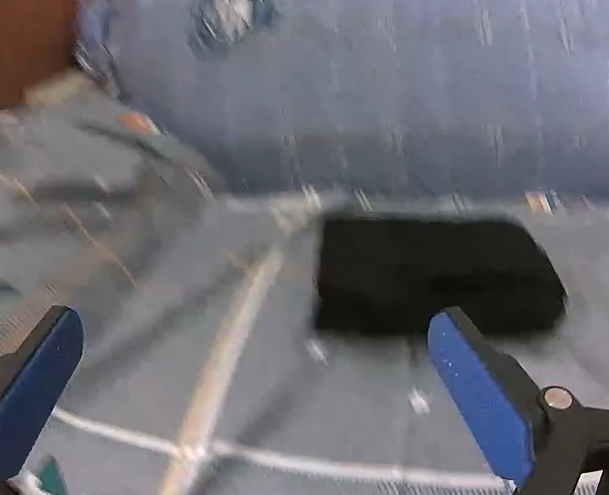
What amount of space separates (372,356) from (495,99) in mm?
446

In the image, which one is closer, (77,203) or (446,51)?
(77,203)

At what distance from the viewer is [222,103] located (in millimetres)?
597

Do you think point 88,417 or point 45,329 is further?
point 88,417

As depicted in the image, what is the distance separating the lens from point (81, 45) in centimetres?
63.4

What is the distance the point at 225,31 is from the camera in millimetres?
572

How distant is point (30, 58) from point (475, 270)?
0.72 m

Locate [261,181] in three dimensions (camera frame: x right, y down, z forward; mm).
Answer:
(-67, -103, 631)

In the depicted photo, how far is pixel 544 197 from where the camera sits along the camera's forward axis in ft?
1.91

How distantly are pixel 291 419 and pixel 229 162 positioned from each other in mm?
444

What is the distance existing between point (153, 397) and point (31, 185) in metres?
0.26

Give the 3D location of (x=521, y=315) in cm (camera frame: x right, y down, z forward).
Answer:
(17.6, 6.0, 29.7)

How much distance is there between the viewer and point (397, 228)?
1.237 feet

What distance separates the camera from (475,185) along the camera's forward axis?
59.3cm

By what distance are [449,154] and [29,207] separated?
1.830 ft

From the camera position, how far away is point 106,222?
413 mm

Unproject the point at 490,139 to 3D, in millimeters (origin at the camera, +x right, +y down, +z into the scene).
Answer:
(287, -153, 563)

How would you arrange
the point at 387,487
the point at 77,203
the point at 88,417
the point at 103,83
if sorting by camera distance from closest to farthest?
the point at 387,487, the point at 88,417, the point at 77,203, the point at 103,83

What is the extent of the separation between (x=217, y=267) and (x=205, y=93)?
1.065 ft

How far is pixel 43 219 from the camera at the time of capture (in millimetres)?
350

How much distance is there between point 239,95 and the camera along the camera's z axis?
1.938 feet

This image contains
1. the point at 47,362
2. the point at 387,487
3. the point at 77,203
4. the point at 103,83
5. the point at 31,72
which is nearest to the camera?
the point at 47,362
